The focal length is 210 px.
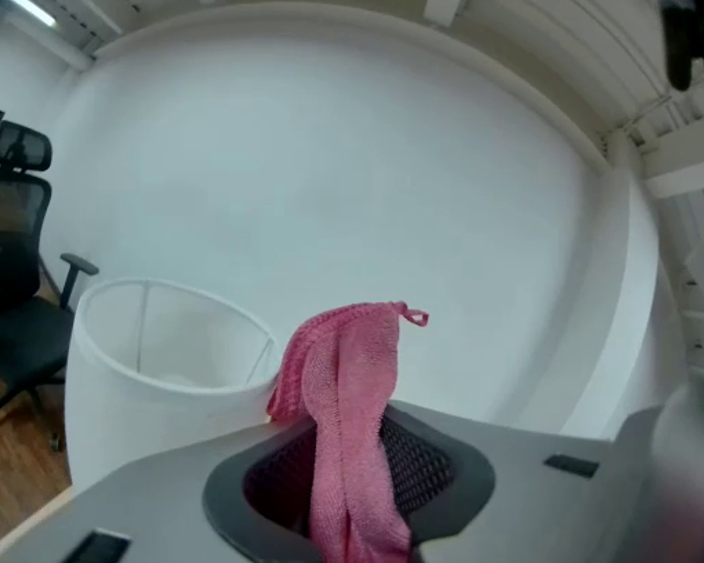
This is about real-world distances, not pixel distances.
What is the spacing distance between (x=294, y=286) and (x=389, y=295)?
366 mm

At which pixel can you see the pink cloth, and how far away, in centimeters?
(349, 421), 8.4 centimeters

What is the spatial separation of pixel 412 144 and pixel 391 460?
0.962 meters

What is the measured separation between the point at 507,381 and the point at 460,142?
3.592 ft

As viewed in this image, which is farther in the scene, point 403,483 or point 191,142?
point 191,142

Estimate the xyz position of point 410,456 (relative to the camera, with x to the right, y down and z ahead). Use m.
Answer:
(0.024, 0.068, 0.064)

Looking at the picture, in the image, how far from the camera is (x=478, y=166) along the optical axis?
2.513 ft

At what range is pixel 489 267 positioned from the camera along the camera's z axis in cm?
79.8

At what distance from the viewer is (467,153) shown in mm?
760

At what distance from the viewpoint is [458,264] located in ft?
2.615

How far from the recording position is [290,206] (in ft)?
2.521

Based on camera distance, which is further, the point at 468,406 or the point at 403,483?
the point at 468,406

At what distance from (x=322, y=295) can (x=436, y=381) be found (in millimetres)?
603

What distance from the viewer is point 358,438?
80 millimetres

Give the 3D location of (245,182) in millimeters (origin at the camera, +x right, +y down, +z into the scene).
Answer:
(-425, -407, 749)

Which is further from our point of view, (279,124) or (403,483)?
(279,124)

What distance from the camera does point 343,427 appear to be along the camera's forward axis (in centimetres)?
8.3

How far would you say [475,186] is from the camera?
77.7 cm

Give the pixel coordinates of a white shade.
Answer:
(160, 364)
